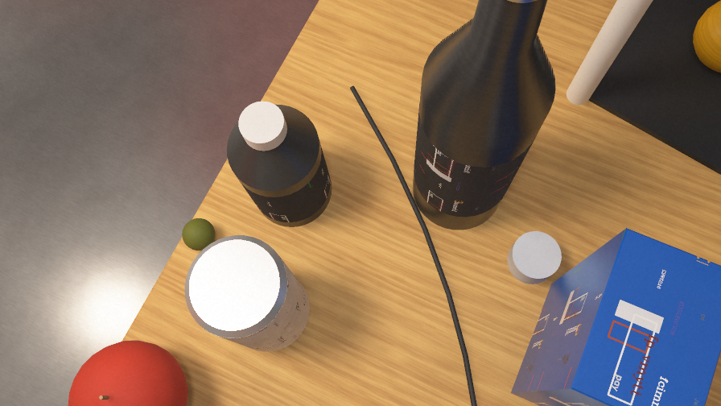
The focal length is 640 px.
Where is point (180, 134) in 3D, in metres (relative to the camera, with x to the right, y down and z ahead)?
(-0.371, -0.140, 1.316)

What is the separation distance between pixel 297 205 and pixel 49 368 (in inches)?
36.62

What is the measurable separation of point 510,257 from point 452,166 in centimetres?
14.0

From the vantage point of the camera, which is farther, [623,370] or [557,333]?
[557,333]

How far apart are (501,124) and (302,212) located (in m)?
0.210

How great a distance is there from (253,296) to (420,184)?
0.158 m

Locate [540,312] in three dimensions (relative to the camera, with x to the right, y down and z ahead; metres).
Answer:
(0.143, 0.087, 0.508)

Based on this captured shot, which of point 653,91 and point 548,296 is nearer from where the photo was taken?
point 548,296

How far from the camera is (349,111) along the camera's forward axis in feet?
1.864

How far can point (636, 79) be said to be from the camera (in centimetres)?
55.7

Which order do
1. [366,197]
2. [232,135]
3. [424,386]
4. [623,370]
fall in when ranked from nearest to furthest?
[623,370] < [232,135] < [424,386] < [366,197]

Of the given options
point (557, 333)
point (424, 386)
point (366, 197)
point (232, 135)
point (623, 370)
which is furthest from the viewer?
point (366, 197)

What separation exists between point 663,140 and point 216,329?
39.9cm

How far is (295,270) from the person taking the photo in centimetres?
52.8

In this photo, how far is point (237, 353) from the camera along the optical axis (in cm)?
51.0

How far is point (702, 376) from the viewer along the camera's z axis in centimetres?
32.3

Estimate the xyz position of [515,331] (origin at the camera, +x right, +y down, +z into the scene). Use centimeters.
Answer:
(12.3, 10.2, 50.4)

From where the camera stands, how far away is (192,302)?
40.0 centimetres

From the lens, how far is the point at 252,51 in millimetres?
1367

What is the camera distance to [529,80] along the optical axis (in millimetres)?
326

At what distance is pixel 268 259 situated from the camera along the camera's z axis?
40.6 centimetres

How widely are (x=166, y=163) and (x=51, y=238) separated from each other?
0.265 m
